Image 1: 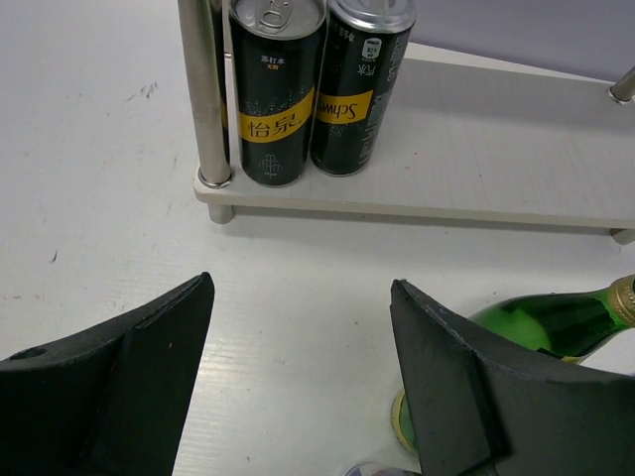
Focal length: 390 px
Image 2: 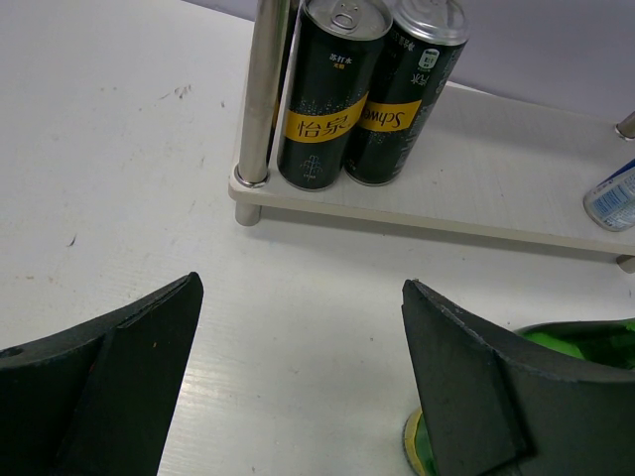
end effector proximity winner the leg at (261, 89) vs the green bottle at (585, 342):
The leg.
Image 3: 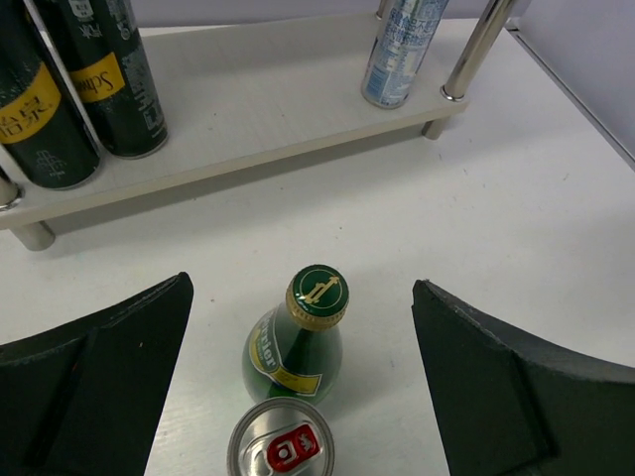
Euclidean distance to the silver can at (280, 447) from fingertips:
8.7 cm.
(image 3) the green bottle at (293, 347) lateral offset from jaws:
0.6 cm left.
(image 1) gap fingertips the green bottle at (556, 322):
18.3 cm.
